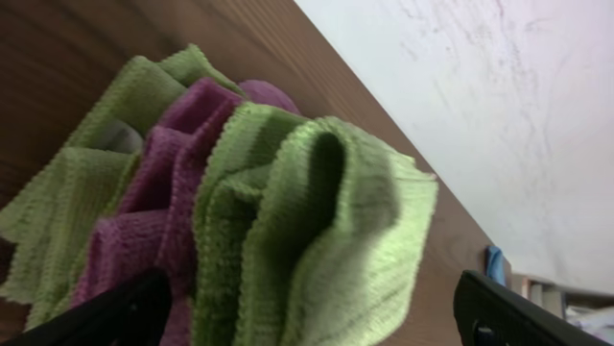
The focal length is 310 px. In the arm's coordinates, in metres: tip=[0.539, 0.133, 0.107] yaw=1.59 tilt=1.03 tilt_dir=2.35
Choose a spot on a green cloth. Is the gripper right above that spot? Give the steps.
Green cloth: pixel (73, 191)
Going straight down, the gripper lands at: (144, 258)
Error right in the picture ≈ -0.045 m
Error up in the picture ≈ 0.029 m
Picture right, in the arm's axes = (cos(yaw), sin(yaw)) = (cos(1.59), sin(1.59)) = (-0.019, 1.000)
Picture up, in the arm's axes = (-sin(yaw), cos(yaw)) = (-1.000, -0.019)
Move = error right × picture right + error up × picture up = -0.045 × (-0.019, 1.000) + 0.029 × (-1.000, -0.019) = (-0.028, -0.046) m
Target = tip + move = (0.539, 0.133) + (-0.028, -0.046) = (0.511, 0.087) m
Distance to move = √((-0.028)² + (-0.046)²) = 0.054 m
Lined up (within 0.02 m)? 0.054 ≥ 0.02, so no
